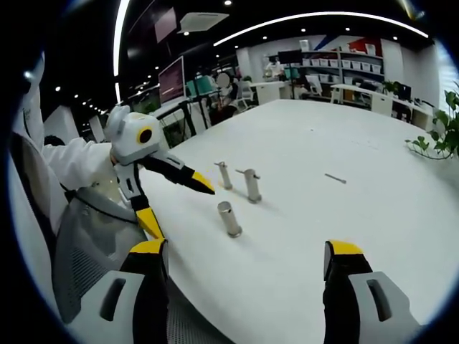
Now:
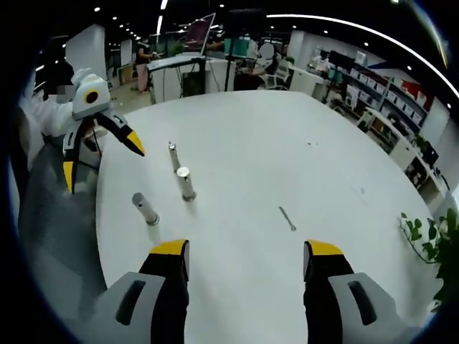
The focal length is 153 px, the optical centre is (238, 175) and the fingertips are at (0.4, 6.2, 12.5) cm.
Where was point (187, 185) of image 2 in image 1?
[253, 186]
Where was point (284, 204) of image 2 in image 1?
[326, 171]
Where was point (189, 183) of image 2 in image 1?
[256, 182]
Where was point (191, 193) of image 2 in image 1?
[257, 195]
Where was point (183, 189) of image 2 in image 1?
[249, 193]
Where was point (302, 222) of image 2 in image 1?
[346, 176]
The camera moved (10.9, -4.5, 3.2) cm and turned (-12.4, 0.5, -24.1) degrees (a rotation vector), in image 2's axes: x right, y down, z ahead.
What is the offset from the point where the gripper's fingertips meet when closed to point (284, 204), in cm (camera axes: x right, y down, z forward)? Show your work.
Same point in image 1: (326, 171)
Lens distortion: too large to triangulate
Depth by eye: about 27.5 cm
Right of the camera: about 8.6 cm
Down from the camera: about 5.4 cm
From the fingertips = (right, down, depth) - fingertips = (8.6, 5.4, 27.5) - (0.4, 6.2, 12.5) = (8.2, -0.8, 15.0) cm
Would the fingertips close on that exact spot? no
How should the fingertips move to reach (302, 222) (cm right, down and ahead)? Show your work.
Same point in image 1: (346, 176)
Lens distortion: too large to triangulate
Depth by eye: about 25.2 cm
Right of the camera: about 11.6 cm
Down from the camera: about 8.5 cm
From the fingertips = (right, down, depth) - fingertips = (11.6, 8.5, 25.2) - (0.4, 6.2, 12.5) = (11.2, 2.3, 12.7) cm
Would the fingertips close on that exact spot? no
